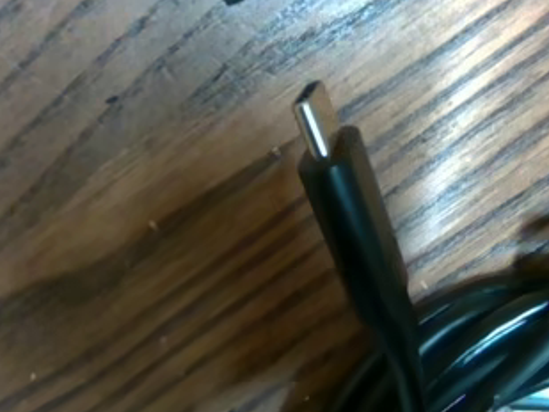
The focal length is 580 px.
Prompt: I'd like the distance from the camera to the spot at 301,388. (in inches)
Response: 4.2 inches.

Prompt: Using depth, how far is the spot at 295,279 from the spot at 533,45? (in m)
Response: 0.058 metres.

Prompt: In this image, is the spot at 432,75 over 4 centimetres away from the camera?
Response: Yes.

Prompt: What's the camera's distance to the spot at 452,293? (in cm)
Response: 10.3 centimetres.

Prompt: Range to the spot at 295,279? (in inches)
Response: 4.1 inches.

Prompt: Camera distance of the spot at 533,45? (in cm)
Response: 9.6 centimetres.

